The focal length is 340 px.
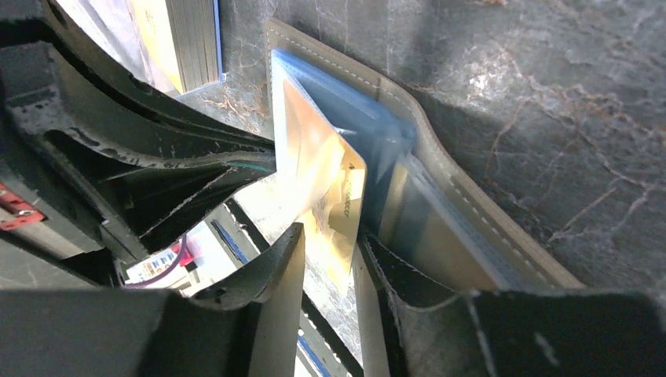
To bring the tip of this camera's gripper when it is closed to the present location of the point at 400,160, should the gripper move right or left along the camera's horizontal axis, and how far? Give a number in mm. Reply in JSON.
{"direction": "right", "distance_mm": 23}

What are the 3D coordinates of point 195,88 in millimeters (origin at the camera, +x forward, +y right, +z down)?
(192, -77, -58)

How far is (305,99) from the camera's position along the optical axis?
0.382ft

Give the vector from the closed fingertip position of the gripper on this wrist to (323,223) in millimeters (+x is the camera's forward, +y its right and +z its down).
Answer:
(-6, -2, -3)

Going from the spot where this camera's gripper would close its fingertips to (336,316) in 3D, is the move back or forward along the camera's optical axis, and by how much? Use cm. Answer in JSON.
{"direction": "forward", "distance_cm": 8.7}

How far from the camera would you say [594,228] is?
0.255 ft

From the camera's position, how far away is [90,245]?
100 mm

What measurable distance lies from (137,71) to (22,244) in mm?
372

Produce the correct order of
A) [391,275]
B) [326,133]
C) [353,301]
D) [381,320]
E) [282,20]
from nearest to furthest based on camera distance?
[381,320] → [391,275] → [326,133] → [282,20] → [353,301]

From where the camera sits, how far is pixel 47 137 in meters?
0.074

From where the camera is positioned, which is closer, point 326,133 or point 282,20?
point 326,133

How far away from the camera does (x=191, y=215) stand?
0.526 feet

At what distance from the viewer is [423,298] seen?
7.2cm

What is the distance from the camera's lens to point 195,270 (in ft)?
2.668

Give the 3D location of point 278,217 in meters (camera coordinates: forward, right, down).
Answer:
(0.239, -0.037, 0.020)

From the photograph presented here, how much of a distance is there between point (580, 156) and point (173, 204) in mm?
139

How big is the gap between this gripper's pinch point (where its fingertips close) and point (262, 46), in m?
0.088

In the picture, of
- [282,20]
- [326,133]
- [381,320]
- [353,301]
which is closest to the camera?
[381,320]

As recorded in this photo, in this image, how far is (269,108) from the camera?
0.177 m

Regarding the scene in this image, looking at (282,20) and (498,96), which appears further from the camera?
(282,20)

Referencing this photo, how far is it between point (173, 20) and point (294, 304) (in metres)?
0.140

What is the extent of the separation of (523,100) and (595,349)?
0.205 ft

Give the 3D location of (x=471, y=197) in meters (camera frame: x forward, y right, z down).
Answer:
(0.096, 0.040, 0.002)

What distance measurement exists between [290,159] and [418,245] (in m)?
0.064

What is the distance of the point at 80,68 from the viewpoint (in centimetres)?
9.1

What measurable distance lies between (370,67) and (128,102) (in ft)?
0.258

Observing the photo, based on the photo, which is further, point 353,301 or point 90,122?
point 353,301
